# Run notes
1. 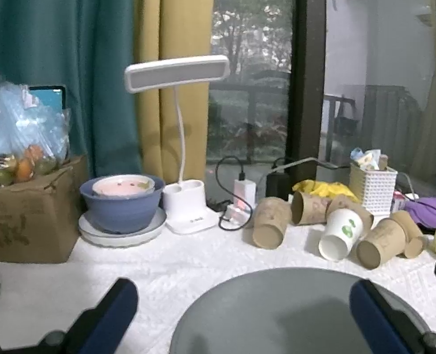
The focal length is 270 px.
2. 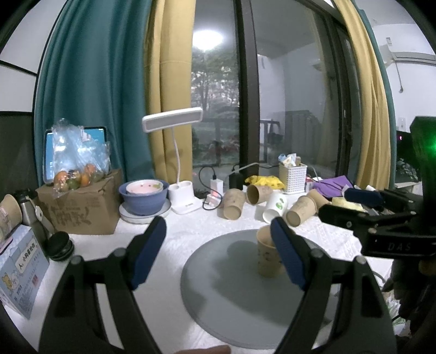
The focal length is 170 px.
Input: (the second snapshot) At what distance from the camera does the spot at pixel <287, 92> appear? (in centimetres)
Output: 77 centimeters.
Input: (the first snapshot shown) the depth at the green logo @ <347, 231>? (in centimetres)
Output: 40 centimeters.
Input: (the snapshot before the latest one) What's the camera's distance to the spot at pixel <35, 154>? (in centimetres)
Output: 41 centimeters.
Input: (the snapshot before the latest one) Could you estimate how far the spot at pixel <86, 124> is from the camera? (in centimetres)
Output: 53 centimeters.
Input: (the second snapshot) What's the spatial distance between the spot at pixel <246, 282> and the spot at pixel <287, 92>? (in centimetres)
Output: 88 centimeters.
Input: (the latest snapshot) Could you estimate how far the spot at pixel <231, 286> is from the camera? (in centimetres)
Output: 24 centimeters.
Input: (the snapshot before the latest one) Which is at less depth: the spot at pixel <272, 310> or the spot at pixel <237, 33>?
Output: The spot at pixel <272, 310>.
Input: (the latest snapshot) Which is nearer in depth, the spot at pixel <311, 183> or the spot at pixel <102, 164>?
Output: The spot at pixel <102, 164>.
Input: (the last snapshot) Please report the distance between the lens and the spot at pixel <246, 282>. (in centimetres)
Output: 25 centimeters.
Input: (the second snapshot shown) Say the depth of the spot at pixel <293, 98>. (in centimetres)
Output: 79 centimeters.
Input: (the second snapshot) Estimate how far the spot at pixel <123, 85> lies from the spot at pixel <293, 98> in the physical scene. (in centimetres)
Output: 83 centimeters.
